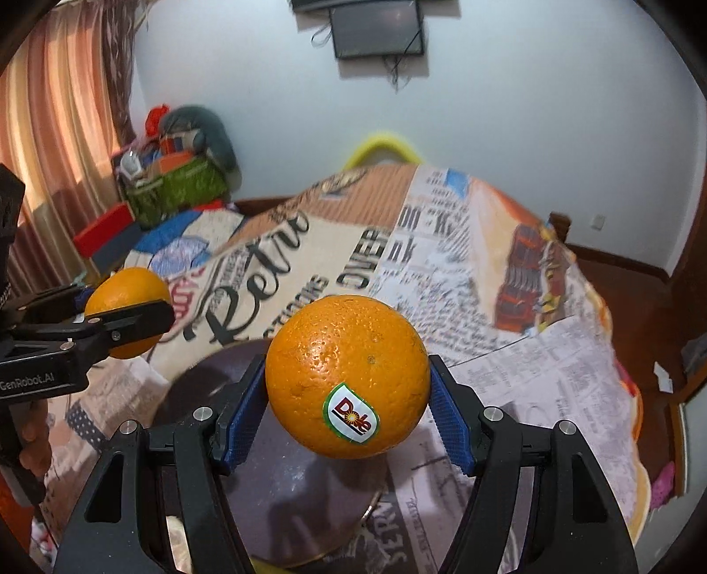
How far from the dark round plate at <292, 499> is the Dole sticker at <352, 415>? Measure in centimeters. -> 13.2 cm
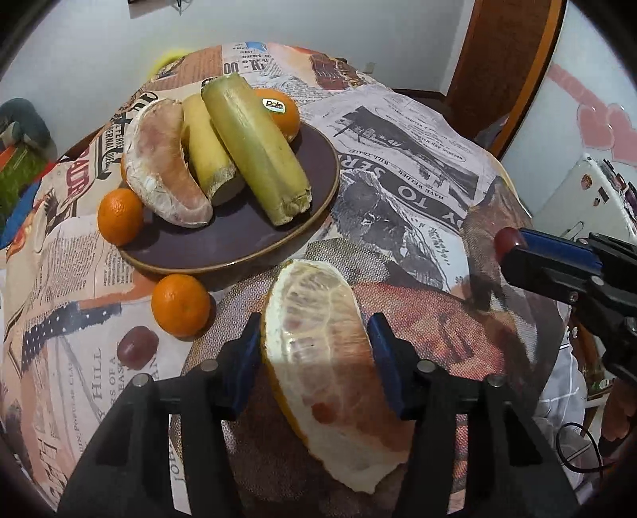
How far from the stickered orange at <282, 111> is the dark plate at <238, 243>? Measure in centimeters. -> 10.9 cm
